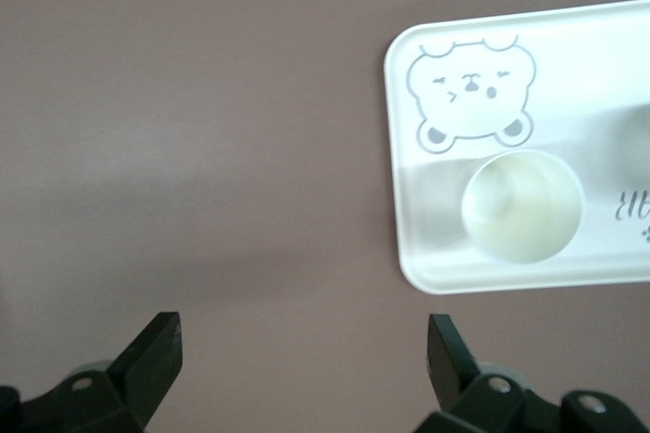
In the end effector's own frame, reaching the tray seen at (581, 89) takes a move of 0.212 m to the right, 0.118 m up and 0.183 m forward.
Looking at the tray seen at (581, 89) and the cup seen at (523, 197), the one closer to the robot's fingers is the cup.
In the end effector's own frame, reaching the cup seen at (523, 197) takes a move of 0.170 m to the right, 0.030 m up and 0.186 m forward.
